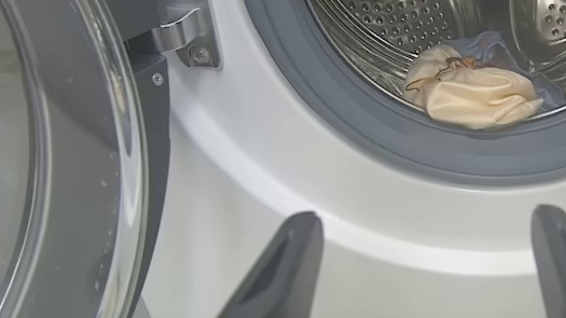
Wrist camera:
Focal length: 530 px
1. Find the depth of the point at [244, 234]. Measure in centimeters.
Roughly 43.7cm.
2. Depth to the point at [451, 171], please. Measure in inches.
Around 15.1in.
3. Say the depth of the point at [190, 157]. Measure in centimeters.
Estimated at 40.6cm.
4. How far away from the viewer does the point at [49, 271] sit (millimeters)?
It's roughly 272mm from the lens.
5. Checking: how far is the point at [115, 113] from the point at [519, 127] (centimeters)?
I'd say 30.2cm.
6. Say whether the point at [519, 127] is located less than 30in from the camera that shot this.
yes
